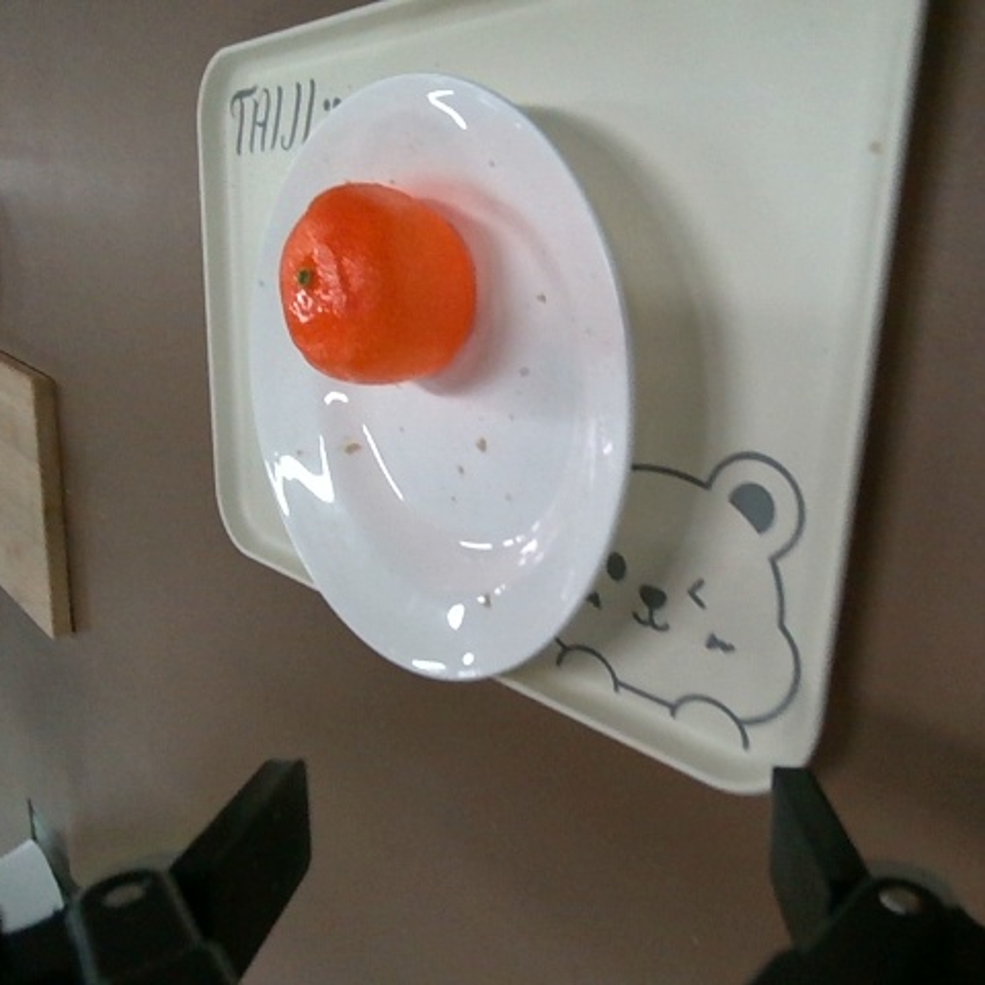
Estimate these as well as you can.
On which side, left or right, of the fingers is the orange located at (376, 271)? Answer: Left
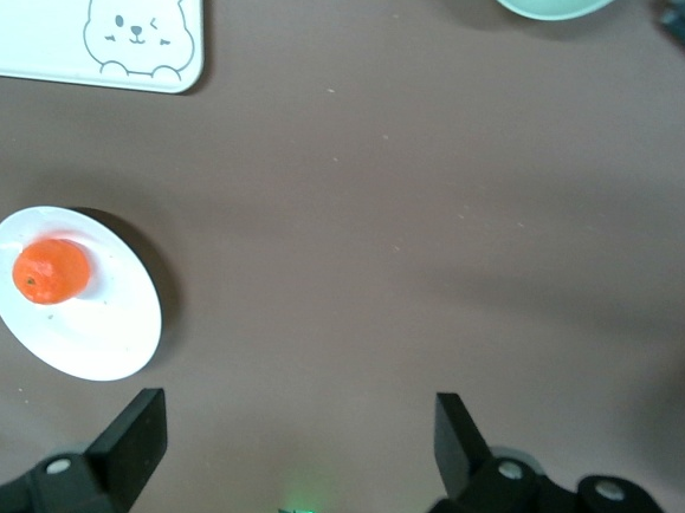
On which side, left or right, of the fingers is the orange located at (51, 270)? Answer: Left
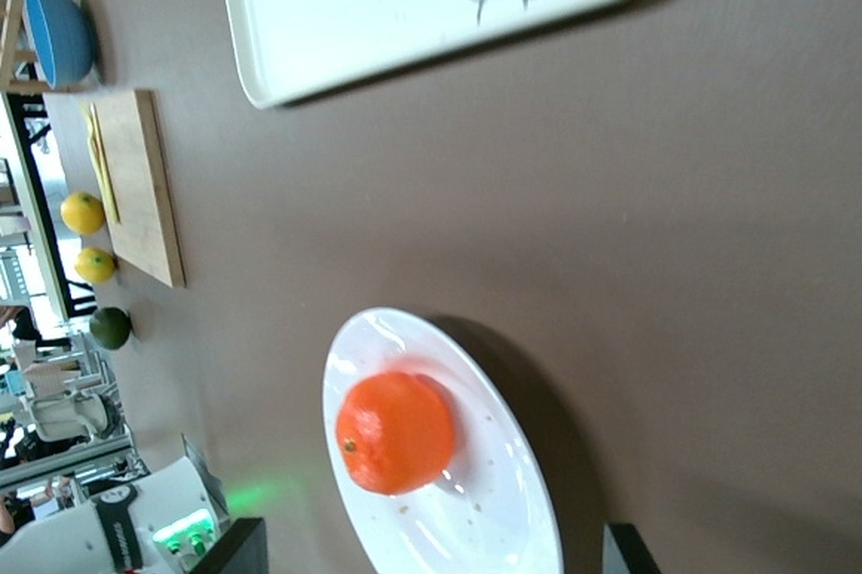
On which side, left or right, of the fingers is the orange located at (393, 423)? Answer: Left
